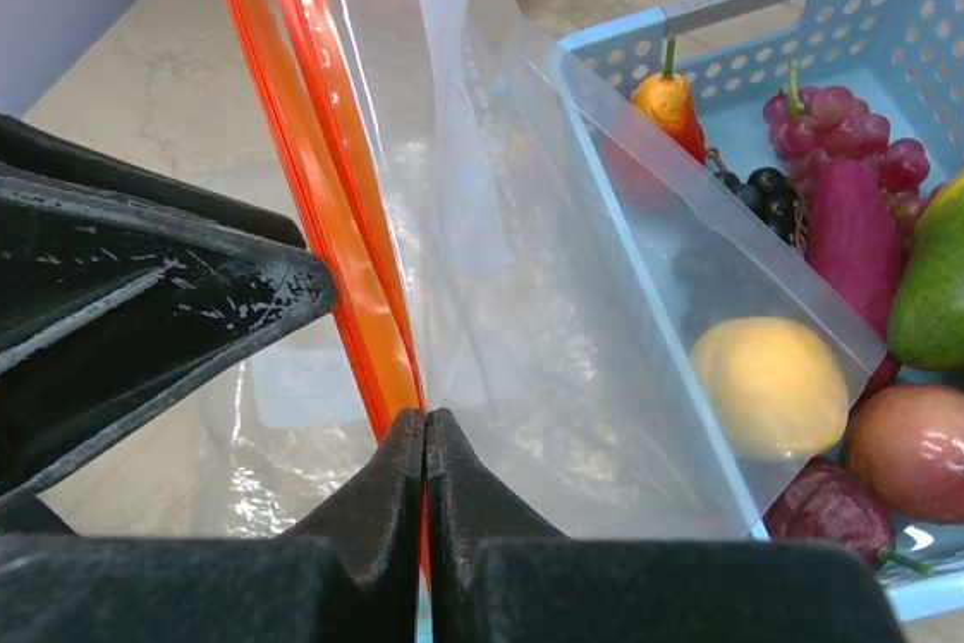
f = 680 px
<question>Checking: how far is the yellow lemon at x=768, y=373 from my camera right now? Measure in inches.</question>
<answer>Its depth is about 10.4 inches.</answer>
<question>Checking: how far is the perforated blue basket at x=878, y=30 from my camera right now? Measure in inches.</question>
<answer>Its depth is about 14.8 inches.</answer>
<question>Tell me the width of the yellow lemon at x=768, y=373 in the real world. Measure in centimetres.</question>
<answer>Somewhere near 5.1 centimetres.</answer>
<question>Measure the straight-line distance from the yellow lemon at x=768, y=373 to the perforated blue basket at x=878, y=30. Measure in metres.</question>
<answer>Straight line: 0.250 metres.</answer>
